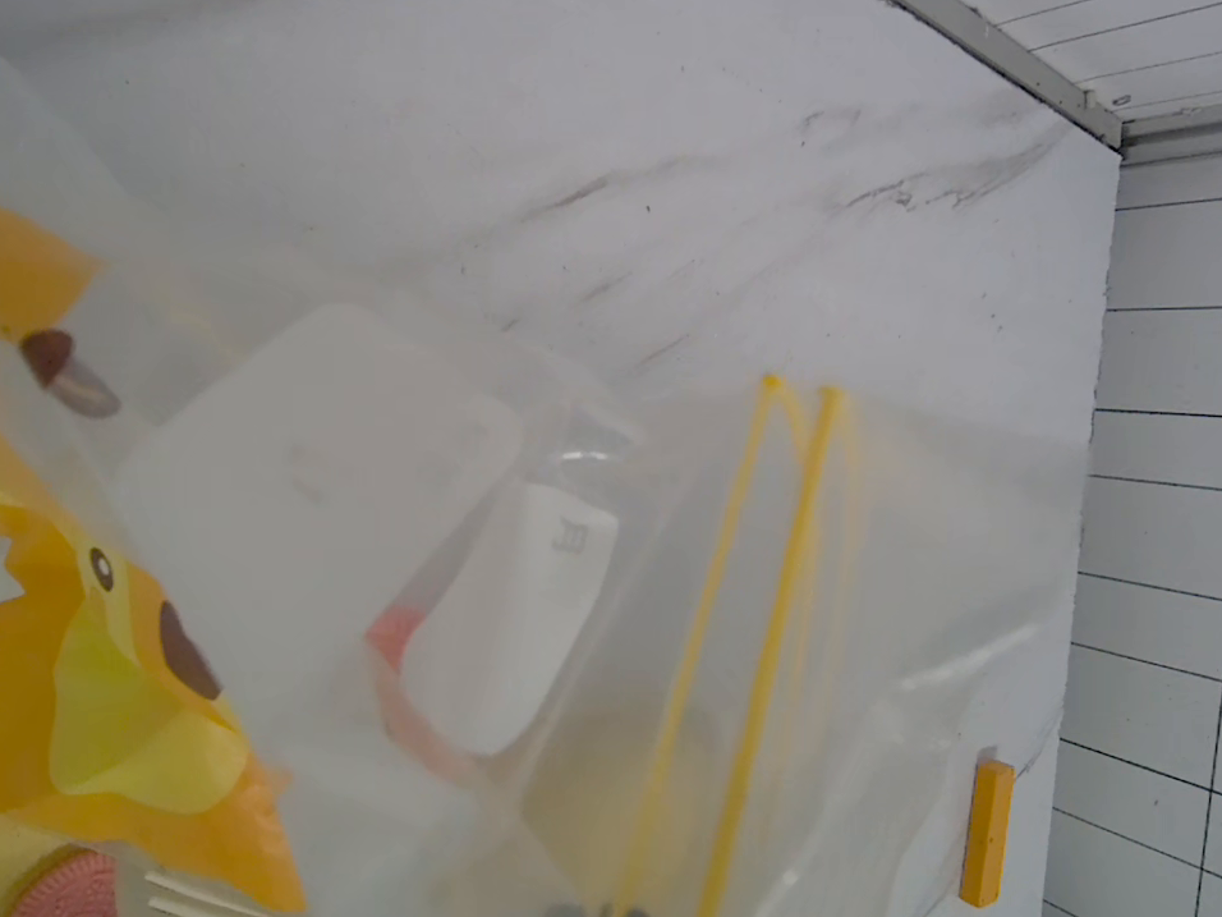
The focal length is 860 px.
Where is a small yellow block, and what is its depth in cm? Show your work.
Position in the image: (993, 784)
Opposite edges: (978, 907), (998, 762)
Span in pixels = sqrt((998 - 978)**2 + (907 - 762)**2) = 146 px
Real span ~ 9.6 cm
Distance = focal length * real span / span in pixels = 860 * 9.6 / 146 = 56.5 cm
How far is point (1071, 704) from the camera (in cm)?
74.8
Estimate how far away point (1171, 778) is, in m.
0.688
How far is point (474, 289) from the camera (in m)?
0.309
